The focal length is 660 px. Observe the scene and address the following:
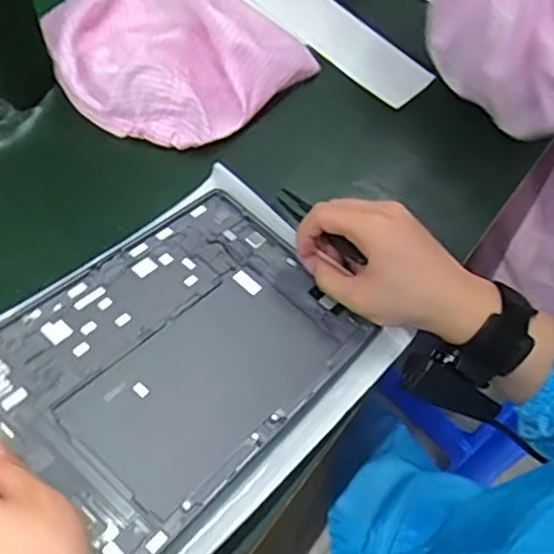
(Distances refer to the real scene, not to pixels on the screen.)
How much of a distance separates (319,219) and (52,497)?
24.6cm

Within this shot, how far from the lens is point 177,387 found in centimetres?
41.5

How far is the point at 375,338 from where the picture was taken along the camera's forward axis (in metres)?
0.480

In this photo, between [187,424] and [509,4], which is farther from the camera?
[509,4]

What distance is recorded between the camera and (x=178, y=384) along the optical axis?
1.365 feet

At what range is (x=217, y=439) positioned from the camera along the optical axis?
0.399 m

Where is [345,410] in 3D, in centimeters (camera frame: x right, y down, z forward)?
(4.6, 9.0, 44.3)

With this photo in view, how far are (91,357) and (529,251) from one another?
0.457 meters

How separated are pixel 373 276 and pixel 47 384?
21.7 cm

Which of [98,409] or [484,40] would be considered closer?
[98,409]

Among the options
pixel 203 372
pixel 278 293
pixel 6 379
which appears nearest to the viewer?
pixel 6 379

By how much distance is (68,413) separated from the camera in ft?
1.253

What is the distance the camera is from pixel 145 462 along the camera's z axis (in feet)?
1.232

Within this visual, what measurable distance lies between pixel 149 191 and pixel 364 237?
0.651 ft

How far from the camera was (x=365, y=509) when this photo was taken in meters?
0.571

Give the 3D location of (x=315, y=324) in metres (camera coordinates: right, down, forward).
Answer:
(0.028, 0.034, 0.477)

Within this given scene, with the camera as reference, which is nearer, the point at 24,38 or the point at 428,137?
the point at 24,38

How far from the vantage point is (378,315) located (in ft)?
1.501

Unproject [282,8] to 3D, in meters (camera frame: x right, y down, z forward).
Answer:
(0.005, -0.255, 0.651)

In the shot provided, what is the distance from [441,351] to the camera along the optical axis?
19.06 inches

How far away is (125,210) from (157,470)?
242mm

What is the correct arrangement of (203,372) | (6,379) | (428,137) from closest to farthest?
(6,379) → (203,372) → (428,137)

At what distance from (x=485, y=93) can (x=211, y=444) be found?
1.161 feet
